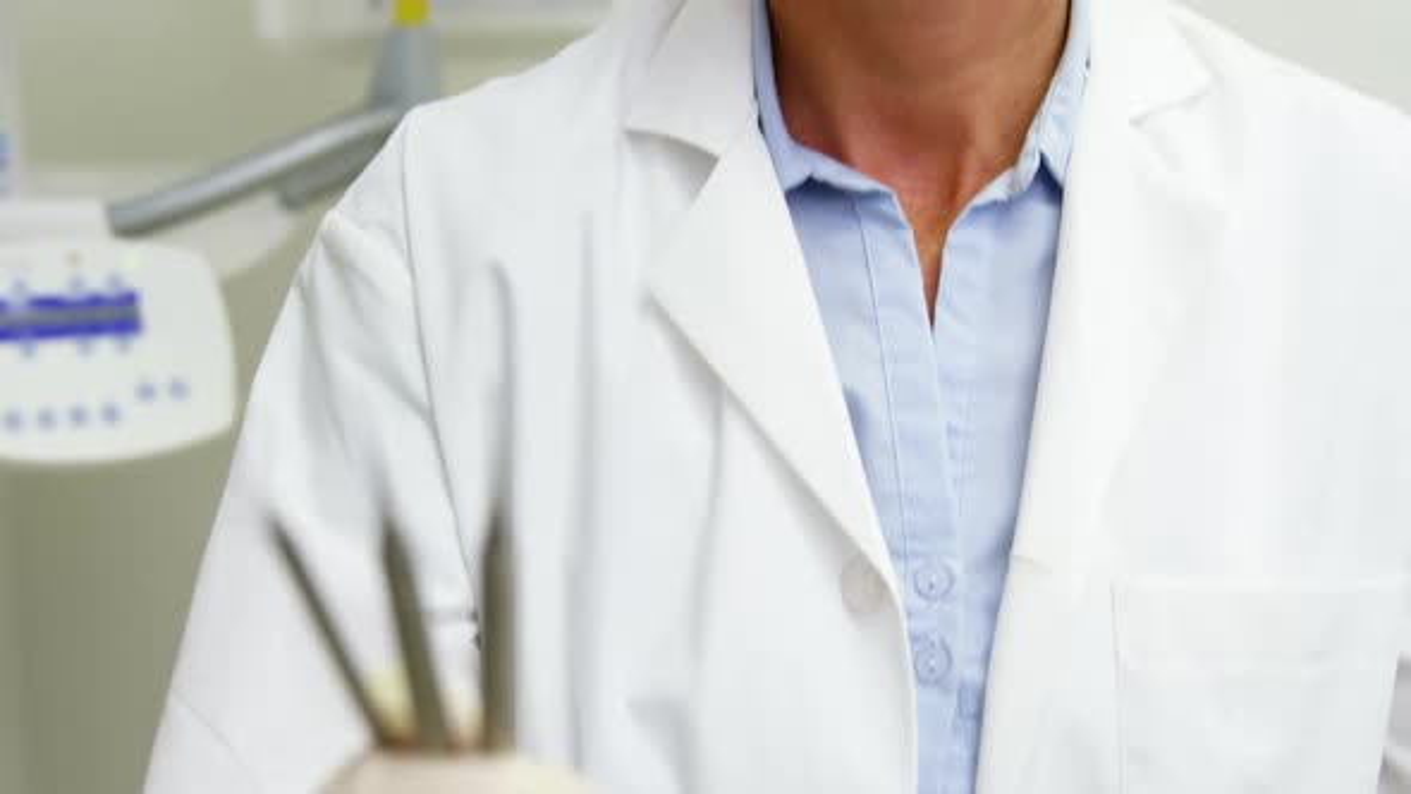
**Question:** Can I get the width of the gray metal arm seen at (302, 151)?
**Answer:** Best guess: 0.05 metres.

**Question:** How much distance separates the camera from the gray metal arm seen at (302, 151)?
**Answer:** The depth is 2.06 metres.

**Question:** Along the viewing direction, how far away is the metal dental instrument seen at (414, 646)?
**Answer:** It's about 1.05 metres away.

